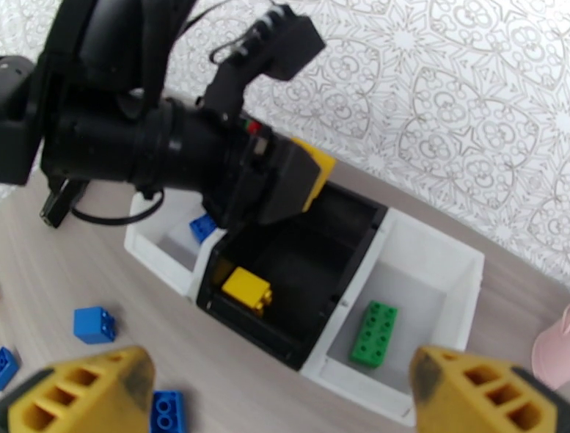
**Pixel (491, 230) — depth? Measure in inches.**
Somewhere near 15.8in.

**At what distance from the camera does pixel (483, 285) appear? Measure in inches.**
Close to 13.1in.

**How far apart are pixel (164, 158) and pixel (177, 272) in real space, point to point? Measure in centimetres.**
roughly 17.0cm

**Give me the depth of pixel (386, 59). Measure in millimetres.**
359mm or so.

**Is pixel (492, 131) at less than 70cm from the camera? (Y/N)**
Y.

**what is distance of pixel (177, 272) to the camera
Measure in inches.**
It's roughly 11.6in from the lens.

